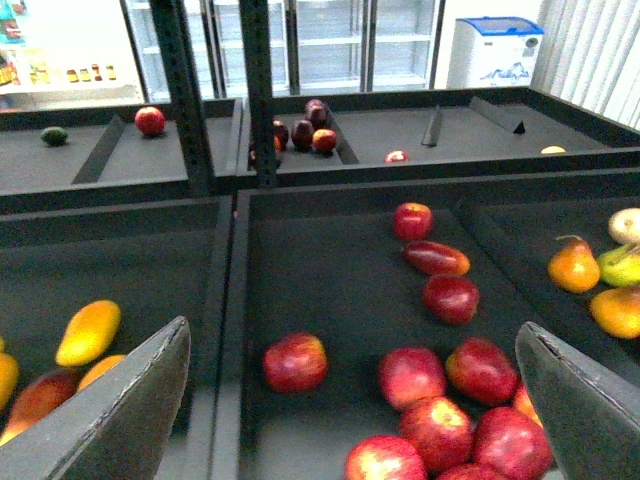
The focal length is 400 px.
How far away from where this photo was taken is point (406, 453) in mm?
405

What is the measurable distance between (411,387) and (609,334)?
1.200 ft

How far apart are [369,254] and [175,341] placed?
0.752 metres

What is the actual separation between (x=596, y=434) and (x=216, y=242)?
712 mm

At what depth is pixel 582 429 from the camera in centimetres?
7.8

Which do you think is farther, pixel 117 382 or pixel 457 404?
pixel 457 404

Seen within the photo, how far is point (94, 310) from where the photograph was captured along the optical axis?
0.627 metres

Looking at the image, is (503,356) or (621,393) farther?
(503,356)

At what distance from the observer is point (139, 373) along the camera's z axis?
0.077m

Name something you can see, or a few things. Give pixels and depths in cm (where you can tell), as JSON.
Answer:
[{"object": "long red fruit", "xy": [436, 259], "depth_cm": 75.0}, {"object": "avocado", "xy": [54, 136]}, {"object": "apple bin", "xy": [330, 290]}]

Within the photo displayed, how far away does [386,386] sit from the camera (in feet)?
1.699

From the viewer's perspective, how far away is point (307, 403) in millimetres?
538

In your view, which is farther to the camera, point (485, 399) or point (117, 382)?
point (485, 399)

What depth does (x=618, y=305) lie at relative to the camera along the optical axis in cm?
62.1

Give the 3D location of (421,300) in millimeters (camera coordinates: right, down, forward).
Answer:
(179, 99, 704)

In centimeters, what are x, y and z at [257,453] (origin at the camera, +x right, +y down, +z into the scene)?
(-7.7, 25.5, 48.3)

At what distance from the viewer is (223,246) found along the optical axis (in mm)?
732

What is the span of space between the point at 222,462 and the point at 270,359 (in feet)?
0.504
